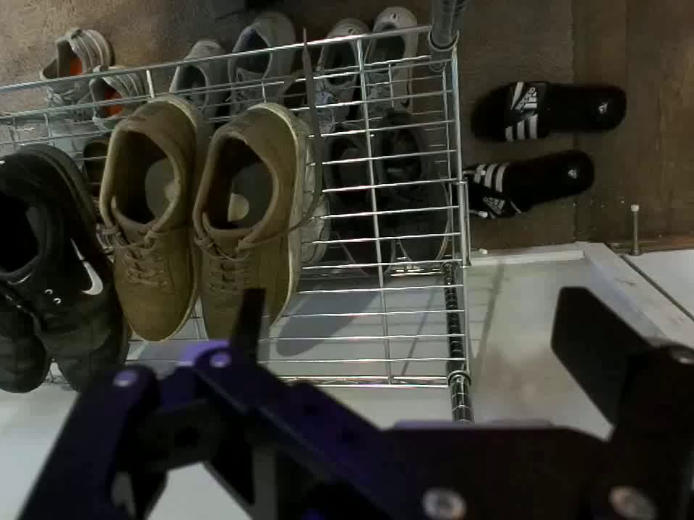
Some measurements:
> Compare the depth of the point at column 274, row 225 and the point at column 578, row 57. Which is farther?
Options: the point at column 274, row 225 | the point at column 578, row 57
the point at column 578, row 57
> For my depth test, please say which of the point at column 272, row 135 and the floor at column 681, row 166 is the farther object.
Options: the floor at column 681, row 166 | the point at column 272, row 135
the floor at column 681, row 166
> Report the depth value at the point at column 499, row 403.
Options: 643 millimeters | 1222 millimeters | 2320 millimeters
643 millimeters
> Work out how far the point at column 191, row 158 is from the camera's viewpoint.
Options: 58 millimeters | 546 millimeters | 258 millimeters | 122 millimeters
546 millimeters
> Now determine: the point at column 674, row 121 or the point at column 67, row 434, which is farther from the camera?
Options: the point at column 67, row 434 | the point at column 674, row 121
the point at column 674, row 121
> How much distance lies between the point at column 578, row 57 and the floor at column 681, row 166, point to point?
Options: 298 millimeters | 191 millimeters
298 millimeters
